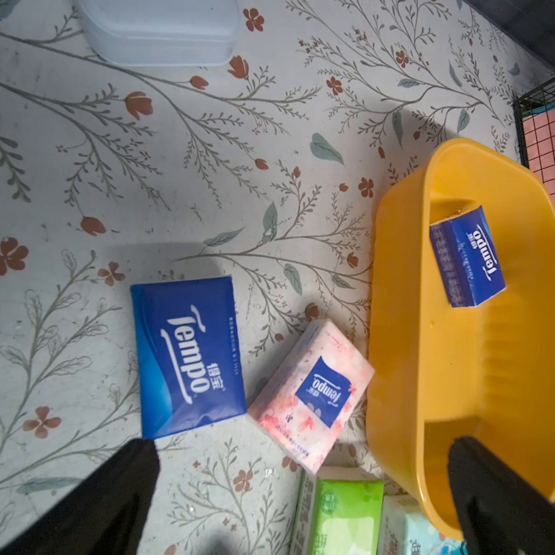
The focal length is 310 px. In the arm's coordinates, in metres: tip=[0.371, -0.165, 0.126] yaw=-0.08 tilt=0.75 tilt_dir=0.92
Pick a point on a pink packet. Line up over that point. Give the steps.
Pink packet: pixel (303, 407)
Where the gripper would land: (229, 398)
Gap right in the image ≈ 0.045 m
Gap up in the image ≈ -0.009 m
Image right, in the arm's axes = (cos(yaw), sin(yaw)) = (cos(-0.08), sin(-0.08)) = (0.997, -0.080)
Image up, in the arm's axes = (-sin(yaw), cos(yaw)) = (0.080, 0.997)
Move = gap right × image right + gap up × image up = 0.045 × (0.997, -0.080) + (-0.009) × (0.080, 0.997) = (0.044, -0.013) m
New position = tip + move = (0.371, -0.165) + (0.044, -0.013) = (0.415, -0.178) m
Distance to move = √(0.044² + (-0.013)²) = 0.046 m
Lined up before the move (within 0.02 m)? 0.046 ≥ 0.02, so no
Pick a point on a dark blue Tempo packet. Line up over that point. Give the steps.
Dark blue Tempo packet: pixel (185, 317)
Where the gripper would land: (229, 398)
Gap right in the image ≈ -0.024 m
Gap up in the image ≈ 0.041 m
Image right, in the arm's axes = (cos(yaw), sin(yaw)) = (cos(-0.08), sin(-0.08)) = (0.997, -0.080)
Image up, in the arm's axes = (-sin(yaw), cos(yaw)) = (0.080, 0.997)
Move = gap right × image right + gap up × image up = -0.024 × (0.997, -0.080) + 0.041 × (0.080, 0.997) = (-0.021, 0.043) m
New position = tip + move = (0.371, -0.165) + (-0.021, 0.043) = (0.350, -0.122) m
Distance to move = √((-0.021)² + 0.043²) = 0.048 m
Lined up before the move (within 0.02 m)? 0.048 ≥ 0.02, so no
